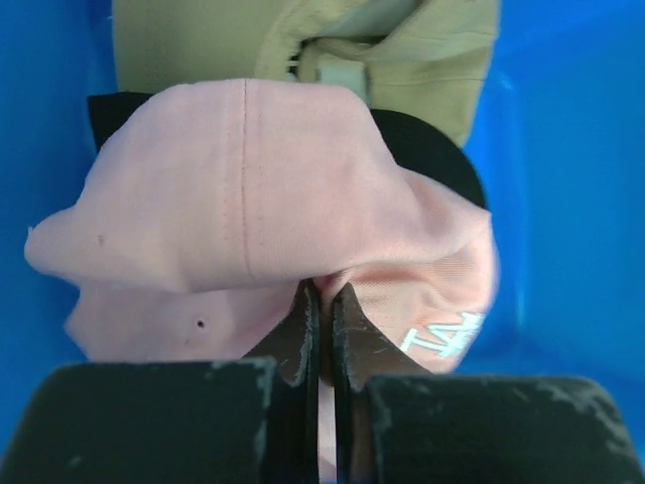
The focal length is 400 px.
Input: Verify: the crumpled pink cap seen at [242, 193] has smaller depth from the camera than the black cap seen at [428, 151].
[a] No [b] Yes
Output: b
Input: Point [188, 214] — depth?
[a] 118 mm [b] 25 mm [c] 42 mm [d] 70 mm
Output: a
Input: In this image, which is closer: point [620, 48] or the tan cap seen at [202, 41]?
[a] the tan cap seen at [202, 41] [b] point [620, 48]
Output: a
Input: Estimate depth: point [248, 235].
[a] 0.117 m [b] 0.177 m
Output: a
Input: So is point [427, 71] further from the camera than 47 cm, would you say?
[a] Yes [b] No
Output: b
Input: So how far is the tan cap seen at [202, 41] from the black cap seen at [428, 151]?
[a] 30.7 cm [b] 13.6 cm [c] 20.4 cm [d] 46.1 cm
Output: b
